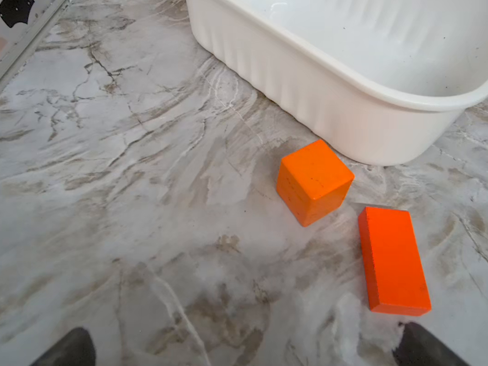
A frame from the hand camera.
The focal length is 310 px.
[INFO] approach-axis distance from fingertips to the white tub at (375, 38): 24.6cm
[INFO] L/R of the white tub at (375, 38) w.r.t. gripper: Right
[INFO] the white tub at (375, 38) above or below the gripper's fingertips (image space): Above
